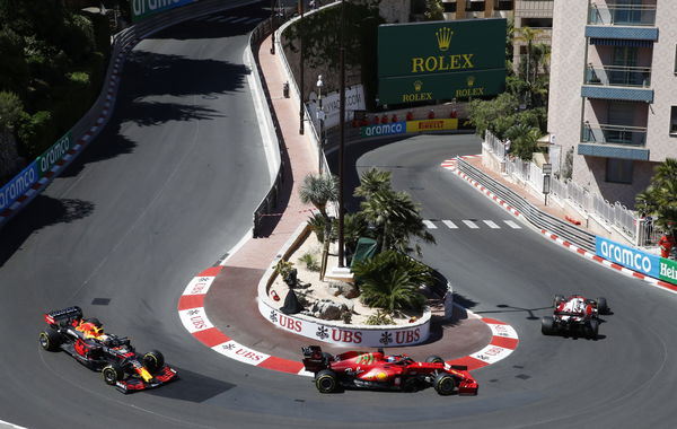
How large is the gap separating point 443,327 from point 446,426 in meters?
9.08

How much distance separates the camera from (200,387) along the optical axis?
28.0 metres

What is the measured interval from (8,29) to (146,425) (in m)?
36.9

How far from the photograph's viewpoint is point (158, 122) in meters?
58.4

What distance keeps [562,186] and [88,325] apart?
3062cm

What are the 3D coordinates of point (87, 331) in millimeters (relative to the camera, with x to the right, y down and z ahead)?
(-8049, 3744, 29562)

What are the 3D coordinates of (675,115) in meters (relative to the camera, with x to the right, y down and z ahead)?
(18.18, -5.33, 49.78)

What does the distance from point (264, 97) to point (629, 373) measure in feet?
123

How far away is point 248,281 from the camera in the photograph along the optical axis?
37.6 m

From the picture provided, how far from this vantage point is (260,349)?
3152 centimetres

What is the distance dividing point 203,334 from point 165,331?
140 centimetres

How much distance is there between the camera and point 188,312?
113ft

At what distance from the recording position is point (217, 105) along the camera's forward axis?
62438 millimetres

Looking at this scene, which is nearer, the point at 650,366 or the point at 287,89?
the point at 650,366

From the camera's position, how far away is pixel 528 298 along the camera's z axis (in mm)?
39094

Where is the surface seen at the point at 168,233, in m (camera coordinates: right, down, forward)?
(-7.88, 0.86, 42.78)

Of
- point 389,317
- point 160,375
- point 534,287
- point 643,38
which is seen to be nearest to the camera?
point 160,375

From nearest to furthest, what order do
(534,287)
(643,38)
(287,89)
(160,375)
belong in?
(160,375) → (534,287) → (643,38) → (287,89)

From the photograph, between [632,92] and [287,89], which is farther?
[287,89]

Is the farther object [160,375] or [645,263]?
[645,263]

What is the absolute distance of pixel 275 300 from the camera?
113 feet

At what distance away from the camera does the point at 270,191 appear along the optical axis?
46.1 metres

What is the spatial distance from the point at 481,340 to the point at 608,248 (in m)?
13.2
